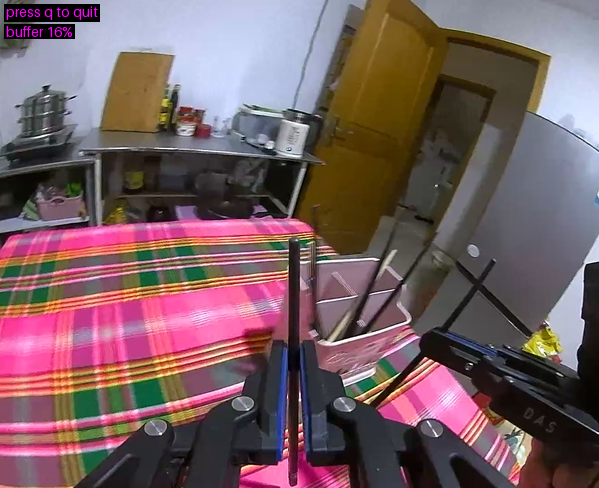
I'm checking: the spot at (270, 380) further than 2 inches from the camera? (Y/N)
Y
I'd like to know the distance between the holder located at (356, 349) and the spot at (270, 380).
The spot at (270, 380) lies at a distance from the holder located at (356, 349) of about 9.3 inches.
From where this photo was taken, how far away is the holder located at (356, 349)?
The distance from the camera to the holder located at (356, 349) comes out to 11.7 inches.
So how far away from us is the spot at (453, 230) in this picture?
Judging by eye, the spot at (453, 230) is 109.9 inches from the camera.
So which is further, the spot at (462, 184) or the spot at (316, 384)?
Of the spot at (462, 184) and the spot at (316, 384), the one farther from the camera is the spot at (462, 184).
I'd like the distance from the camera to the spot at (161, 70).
The estimated depth of the spot at (161, 70) from the camera is 44.7 inches.
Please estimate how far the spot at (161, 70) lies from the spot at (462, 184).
Measured in 3D, the distance from the spot at (161, 70) to the spot at (462, 184) is 114.5 inches.
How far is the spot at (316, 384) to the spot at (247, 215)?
The distance separating the spot at (316, 384) and the spot at (247, 215) is roughly 56.5 inches.
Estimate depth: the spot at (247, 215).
The picture puts the spot at (247, 215) at a depth of 58.2 inches.
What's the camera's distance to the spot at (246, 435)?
The spot at (246, 435) sits 2.6 inches from the camera.
